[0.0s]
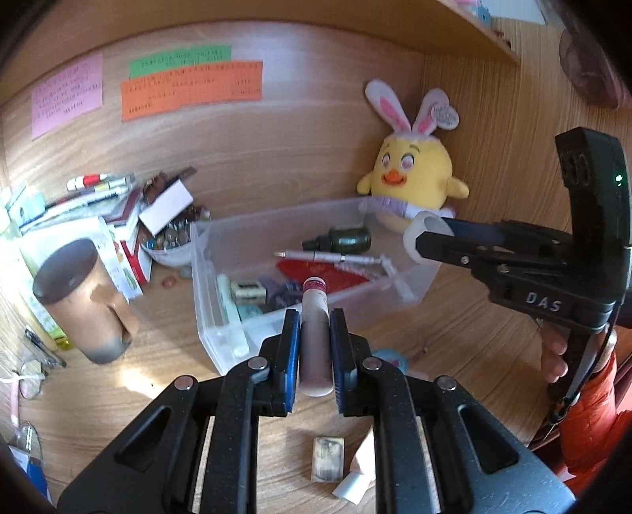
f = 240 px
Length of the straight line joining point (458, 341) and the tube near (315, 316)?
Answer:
0.219 meters
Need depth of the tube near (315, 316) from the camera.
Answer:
0.119 meters
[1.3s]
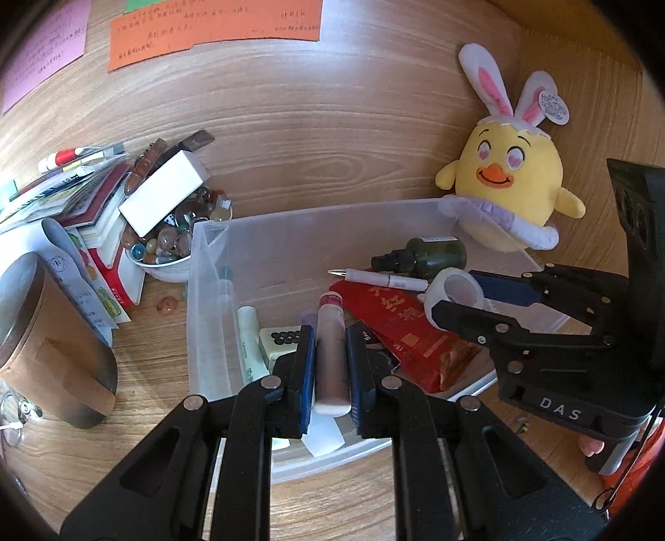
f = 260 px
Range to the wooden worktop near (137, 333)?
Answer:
0.173 meters
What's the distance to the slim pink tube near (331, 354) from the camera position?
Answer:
0.108 meters
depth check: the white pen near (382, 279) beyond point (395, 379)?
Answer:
yes
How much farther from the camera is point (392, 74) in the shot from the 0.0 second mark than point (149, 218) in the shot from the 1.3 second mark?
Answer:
0.179 meters
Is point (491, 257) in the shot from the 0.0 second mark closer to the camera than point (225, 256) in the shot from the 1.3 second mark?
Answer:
yes
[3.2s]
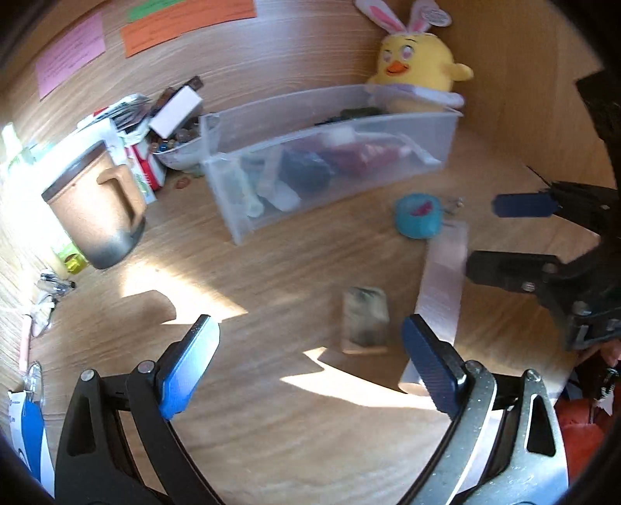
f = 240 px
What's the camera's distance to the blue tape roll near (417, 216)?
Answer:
0.162 meters
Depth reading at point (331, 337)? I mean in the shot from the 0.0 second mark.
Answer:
0.100 meters
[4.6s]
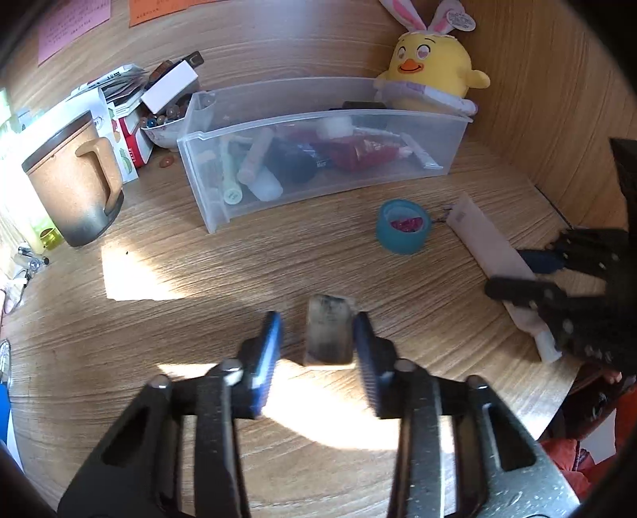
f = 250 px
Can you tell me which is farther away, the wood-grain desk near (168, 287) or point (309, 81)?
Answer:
point (309, 81)
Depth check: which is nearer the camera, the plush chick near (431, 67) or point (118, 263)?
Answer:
point (118, 263)
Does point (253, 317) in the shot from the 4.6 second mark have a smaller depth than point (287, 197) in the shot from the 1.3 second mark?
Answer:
yes
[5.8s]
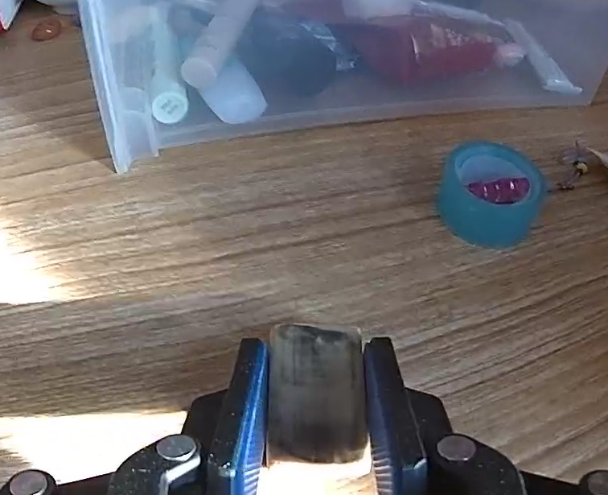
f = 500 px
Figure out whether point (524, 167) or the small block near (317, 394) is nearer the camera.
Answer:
the small block near (317, 394)
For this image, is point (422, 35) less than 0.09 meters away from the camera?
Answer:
no
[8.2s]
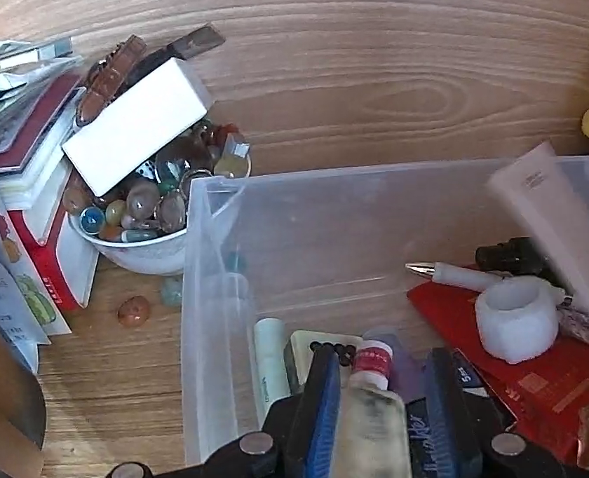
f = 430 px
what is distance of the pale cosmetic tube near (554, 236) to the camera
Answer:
0.137 meters
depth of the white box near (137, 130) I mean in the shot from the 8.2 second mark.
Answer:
0.196 meters
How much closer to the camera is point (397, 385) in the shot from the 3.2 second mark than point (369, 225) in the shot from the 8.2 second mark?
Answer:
0.103 meters
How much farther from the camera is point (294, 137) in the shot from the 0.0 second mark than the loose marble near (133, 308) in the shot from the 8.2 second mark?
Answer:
0.128 meters
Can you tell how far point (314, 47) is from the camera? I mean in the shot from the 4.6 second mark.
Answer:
0.284 meters
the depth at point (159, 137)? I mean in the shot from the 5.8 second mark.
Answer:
0.184 meters
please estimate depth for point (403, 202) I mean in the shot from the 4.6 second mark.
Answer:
0.172 meters
